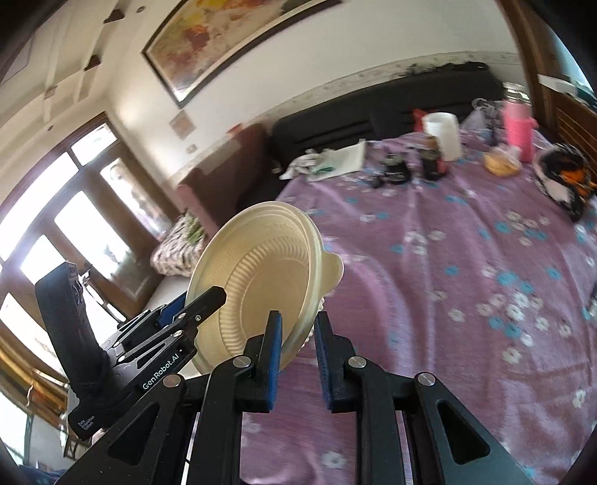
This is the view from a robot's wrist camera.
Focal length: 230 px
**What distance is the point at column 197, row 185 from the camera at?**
~132.3 cm.

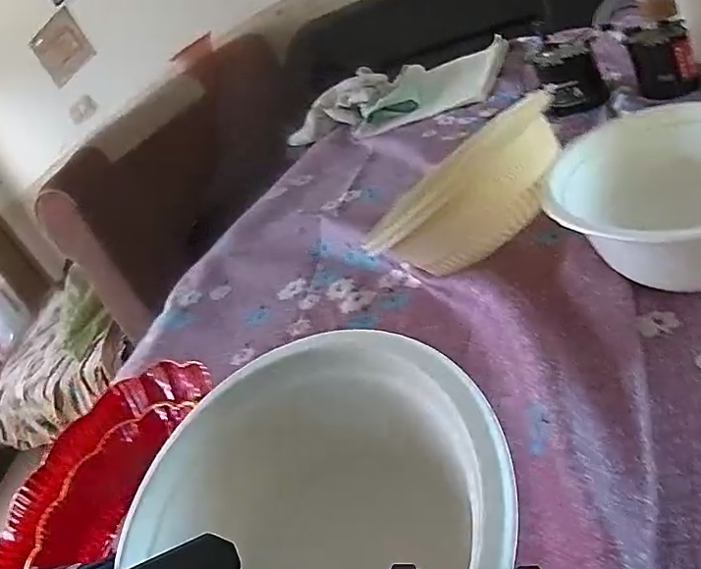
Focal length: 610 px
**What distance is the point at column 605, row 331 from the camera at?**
~26.2 cm.

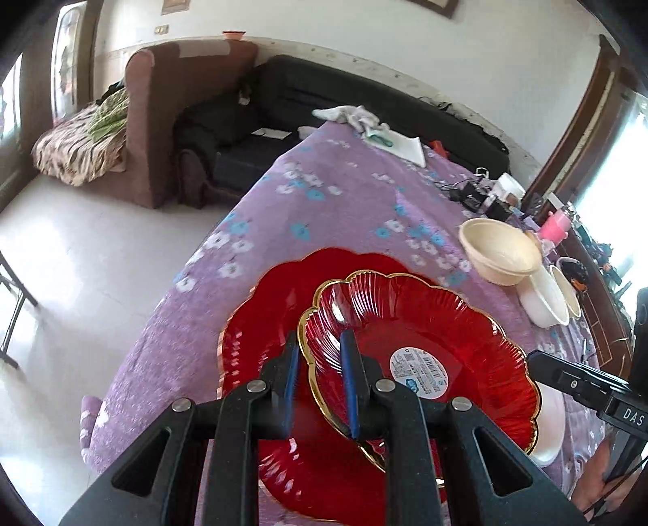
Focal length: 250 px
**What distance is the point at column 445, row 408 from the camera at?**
~6.9 cm.

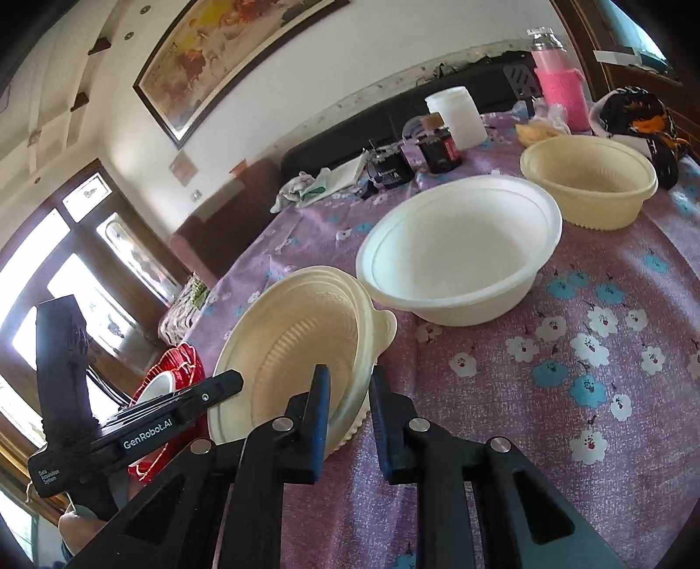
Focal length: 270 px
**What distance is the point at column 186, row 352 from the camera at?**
~29.5 cm.

